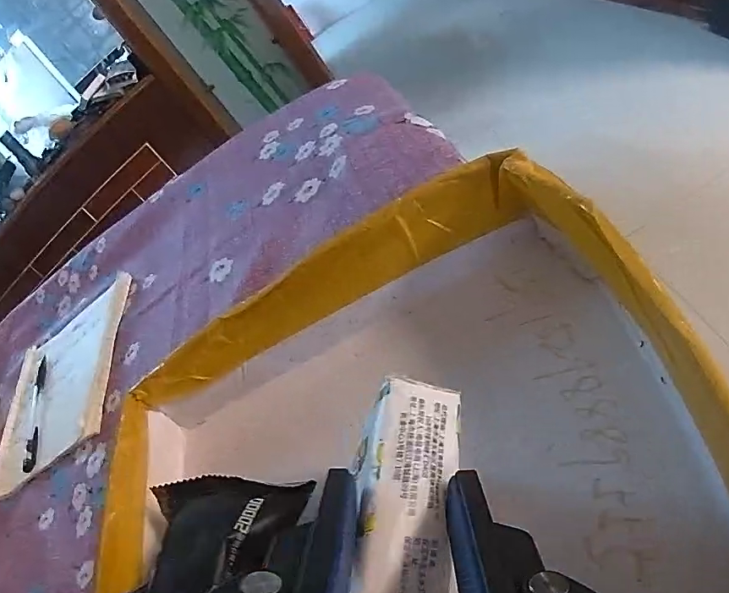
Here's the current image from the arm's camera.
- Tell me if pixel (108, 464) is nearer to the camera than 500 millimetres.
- yep
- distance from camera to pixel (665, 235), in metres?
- approximately 1.080 metres
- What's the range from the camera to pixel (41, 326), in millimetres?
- approximately 528 millimetres
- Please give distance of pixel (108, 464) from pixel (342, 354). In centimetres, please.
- approximately 19.0 centimetres
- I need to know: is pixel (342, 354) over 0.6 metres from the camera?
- nope
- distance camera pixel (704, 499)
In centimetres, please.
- approximately 10.9 centimetres
